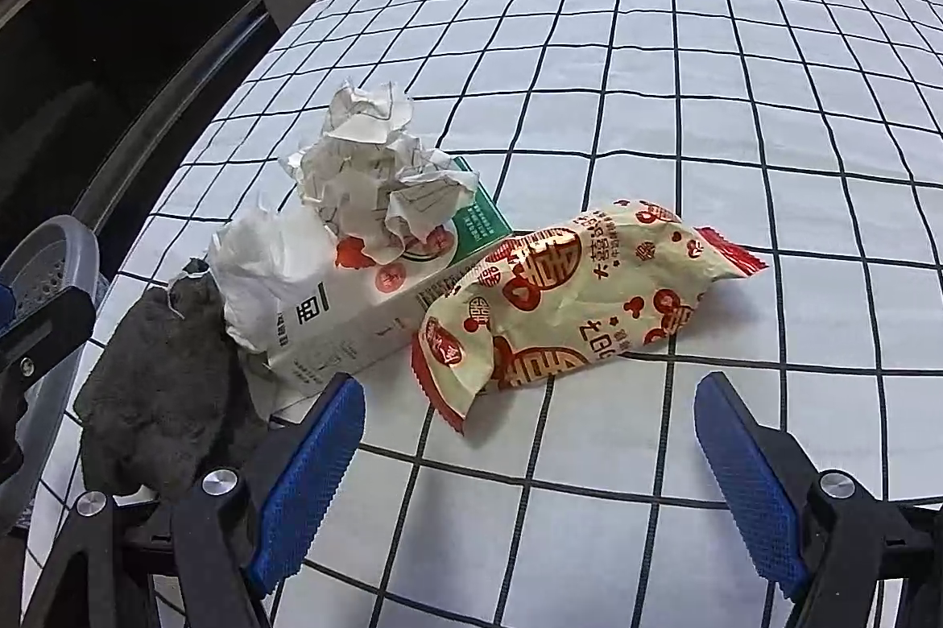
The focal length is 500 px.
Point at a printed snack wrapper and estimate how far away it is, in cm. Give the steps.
Position in the image: (605, 284)
Edges: (548, 228), (608, 357)
Size in the image = √((608 - 548)² + (357 - 228)²) = 142 px
Physical size ≈ 4.5 cm
Depth = focal length × physical size / size in the image = 500 × 4.5 / 142 = 15.8 cm
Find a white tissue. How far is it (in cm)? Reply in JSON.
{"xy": [367, 175], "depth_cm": 14.3}
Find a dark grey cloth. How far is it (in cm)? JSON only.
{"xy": [166, 408], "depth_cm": 12.7}
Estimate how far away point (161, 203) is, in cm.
26.7
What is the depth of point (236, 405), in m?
0.139
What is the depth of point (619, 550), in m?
0.124
